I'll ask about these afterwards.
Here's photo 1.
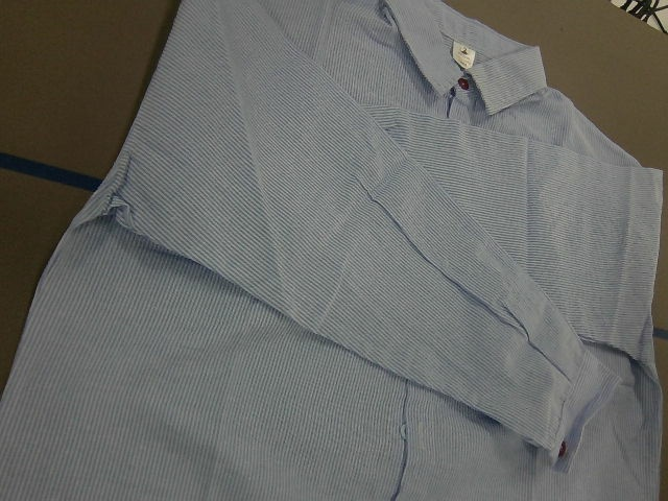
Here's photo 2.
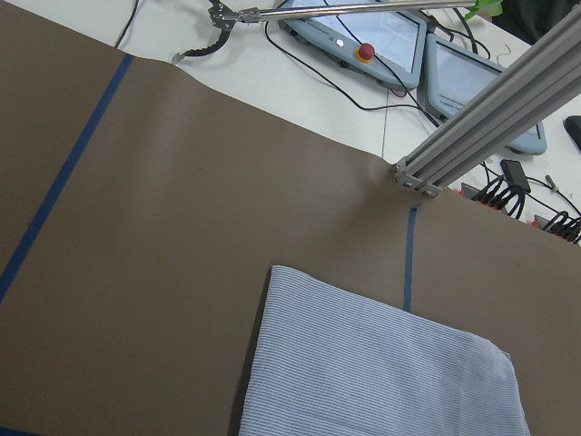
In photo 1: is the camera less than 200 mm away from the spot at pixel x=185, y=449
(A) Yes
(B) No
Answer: (B) No
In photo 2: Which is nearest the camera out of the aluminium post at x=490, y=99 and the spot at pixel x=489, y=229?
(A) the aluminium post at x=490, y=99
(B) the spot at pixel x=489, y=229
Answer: (A) the aluminium post at x=490, y=99
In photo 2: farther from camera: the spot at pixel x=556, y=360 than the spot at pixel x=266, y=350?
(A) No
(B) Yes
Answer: (B) Yes
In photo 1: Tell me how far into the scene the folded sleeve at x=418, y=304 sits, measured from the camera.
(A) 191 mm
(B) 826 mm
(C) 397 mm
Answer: (C) 397 mm
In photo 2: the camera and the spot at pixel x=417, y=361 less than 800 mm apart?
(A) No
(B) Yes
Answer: (B) Yes
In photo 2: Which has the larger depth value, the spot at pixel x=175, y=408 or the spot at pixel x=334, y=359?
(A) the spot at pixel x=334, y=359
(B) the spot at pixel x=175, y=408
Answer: (A) the spot at pixel x=334, y=359
